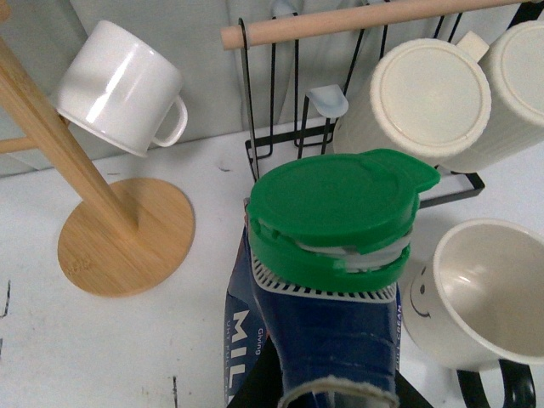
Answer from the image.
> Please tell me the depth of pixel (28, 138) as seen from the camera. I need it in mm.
around 204 mm
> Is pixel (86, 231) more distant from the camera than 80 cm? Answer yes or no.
no
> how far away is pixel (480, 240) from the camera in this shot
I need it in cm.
around 25.0 cm
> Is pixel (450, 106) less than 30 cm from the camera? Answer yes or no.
yes
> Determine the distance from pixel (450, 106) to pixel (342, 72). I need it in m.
around 0.160 m
